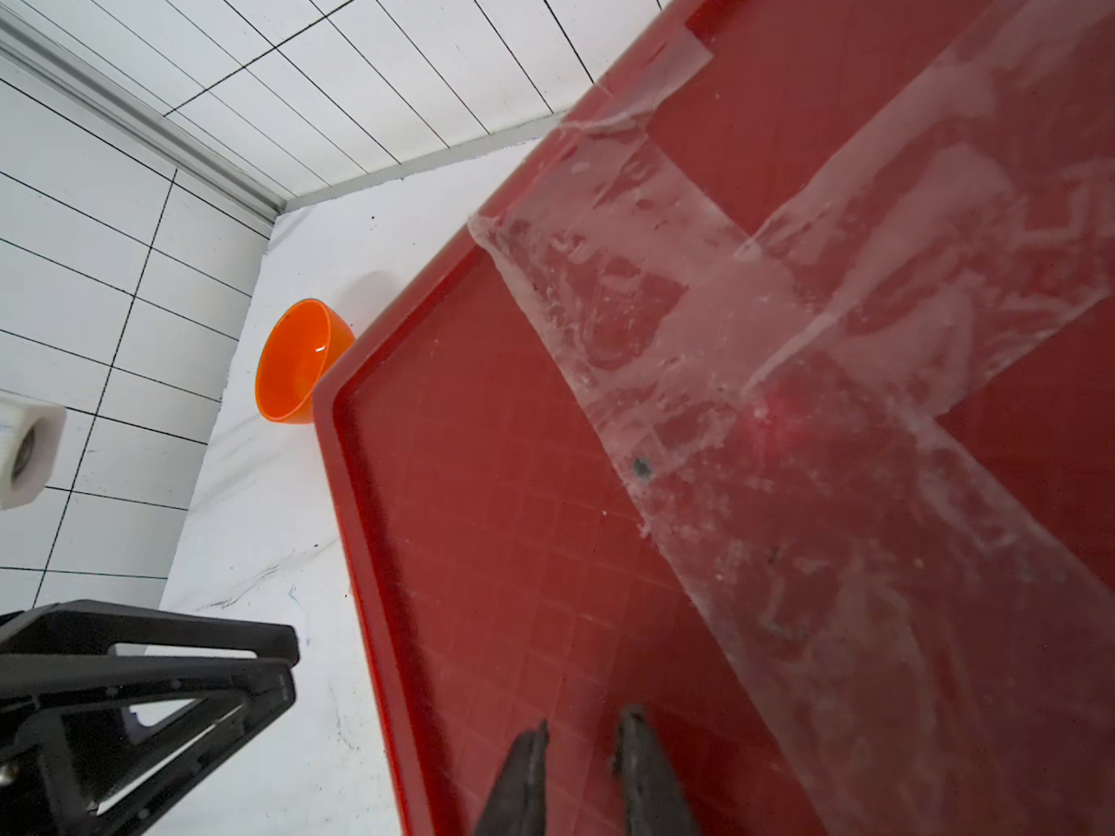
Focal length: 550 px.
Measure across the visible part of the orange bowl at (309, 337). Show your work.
Actual span: about 11.2 cm
Opposite edges: (268, 419), (328, 307)
Apparent span = sqrt((328 - 268)^2 + (419 - 307)^2) = 127 px
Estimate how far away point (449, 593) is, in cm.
13.2
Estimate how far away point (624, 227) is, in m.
0.135
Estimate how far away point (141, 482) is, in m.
0.652
